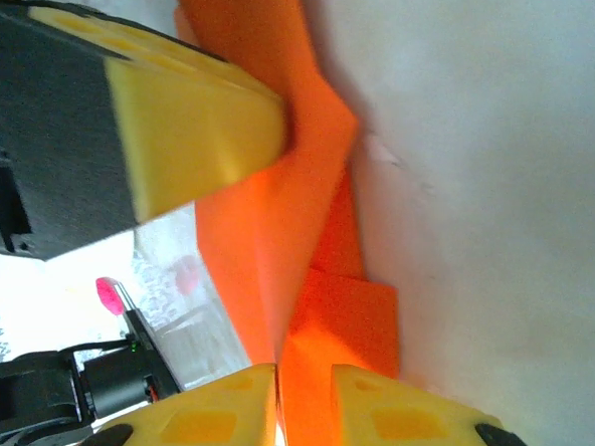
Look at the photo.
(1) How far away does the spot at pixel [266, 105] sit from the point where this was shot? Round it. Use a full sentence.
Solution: The depth of the spot at pixel [266, 105] is 9 cm.
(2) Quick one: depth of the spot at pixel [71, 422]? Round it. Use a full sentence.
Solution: The spot at pixel [71, 422] appears at a camera distance of 36 cm.
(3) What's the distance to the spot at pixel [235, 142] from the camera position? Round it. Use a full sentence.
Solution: The spot at pixel [235, 142] has a depth from the camera of 9 cm.
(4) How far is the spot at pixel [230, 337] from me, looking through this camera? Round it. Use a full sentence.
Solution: From the viewpoint of this photo, the spot at pixel [230, 337] is 19 cm away.
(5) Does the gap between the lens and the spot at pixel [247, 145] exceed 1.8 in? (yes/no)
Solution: Yes.
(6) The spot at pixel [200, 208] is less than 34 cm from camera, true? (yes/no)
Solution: Yes.
